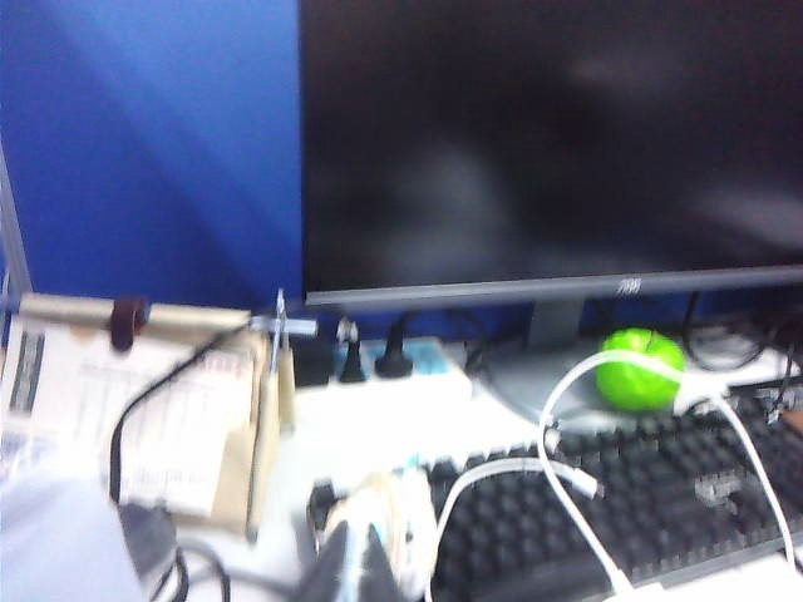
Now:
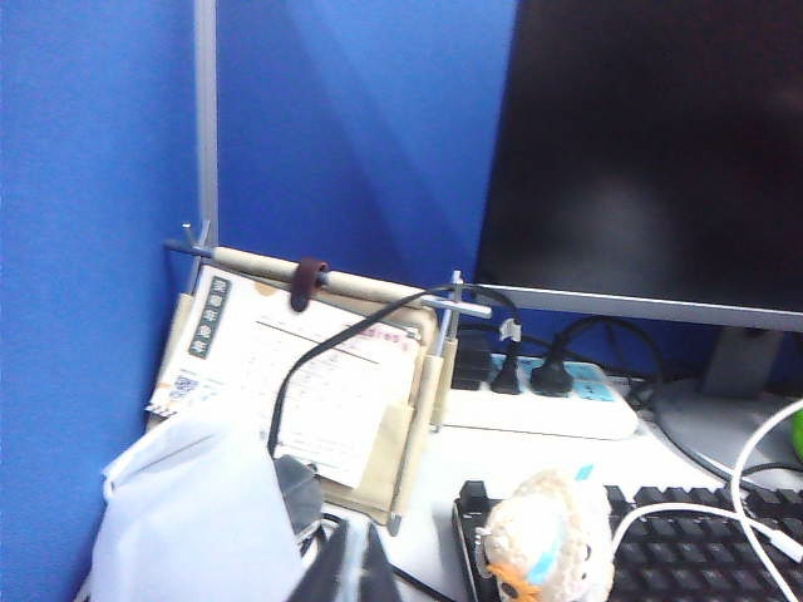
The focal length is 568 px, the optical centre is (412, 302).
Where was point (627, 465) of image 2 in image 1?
[464, 429]
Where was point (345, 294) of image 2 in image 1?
[169, 328]
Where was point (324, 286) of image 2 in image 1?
[145, 325]
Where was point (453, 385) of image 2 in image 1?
[300, 385]
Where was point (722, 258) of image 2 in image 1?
[517, 243]
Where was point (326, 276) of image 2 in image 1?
[147, 315]
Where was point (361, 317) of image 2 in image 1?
[190, 348]
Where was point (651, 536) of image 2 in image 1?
[476, 497]
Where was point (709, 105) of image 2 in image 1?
[487, 112]
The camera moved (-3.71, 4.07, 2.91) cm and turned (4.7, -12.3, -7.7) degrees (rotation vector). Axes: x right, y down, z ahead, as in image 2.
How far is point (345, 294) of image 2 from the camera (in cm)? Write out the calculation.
Match in image 1: (169, 328)
Lens distortion: small
With the camera's turn undone = (169, 328) rotated by (-4.7, 12.3, 7.7) degrees = (298, 349)
Disparity in y = 349 − 294 = 55 px
Pixels from centre = 349 − 302 = 47 px
Depth = (focal length × move down − pixels from centre × move ahead) / disparity = (568 × 4.07 − 47 × 2.91) / 55 = (2311.76 − 136.77) / 55 = 2174.99 / 55 = 39.5 cm
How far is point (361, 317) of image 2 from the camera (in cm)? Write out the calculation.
Match in image 1: (190, 348)
Lens distortion: small
With the camera's turn undone = (190, 348) rotated by (-4.7, 12.3, 7.7) degrees = (313, 370)
Disparity in y = 370 − 317 = 53 px
Pixels from centre = 370 − 302 = 68 px
Depth = (focal length × move down − pixels from centre × move ahead) / disparity = (568 × 4.07 − 68 × 2.91) / 53 = (2311.76 − 197.88) / 53 = 2113.88 / 53 = 39.9 cm
